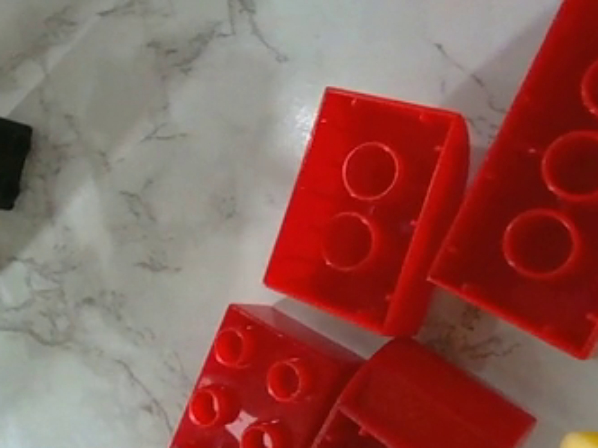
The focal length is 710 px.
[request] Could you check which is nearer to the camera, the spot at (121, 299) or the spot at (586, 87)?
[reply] spot at (586, 87)
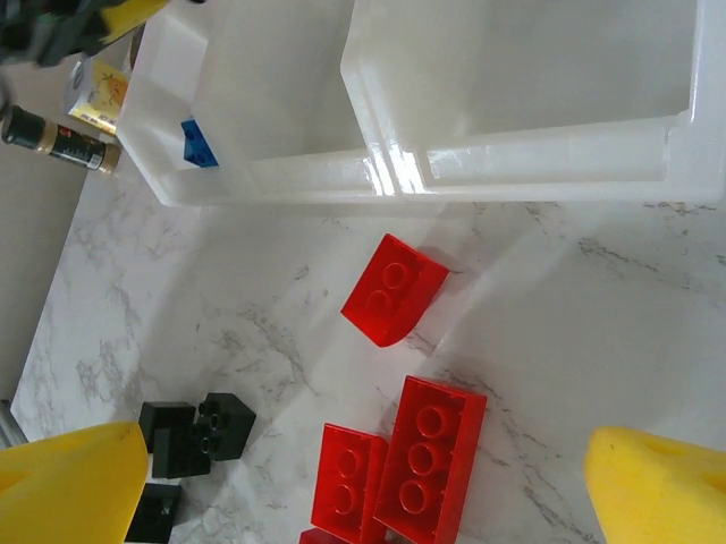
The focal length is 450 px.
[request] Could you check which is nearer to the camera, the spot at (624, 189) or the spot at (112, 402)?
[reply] spot at (624, 189)
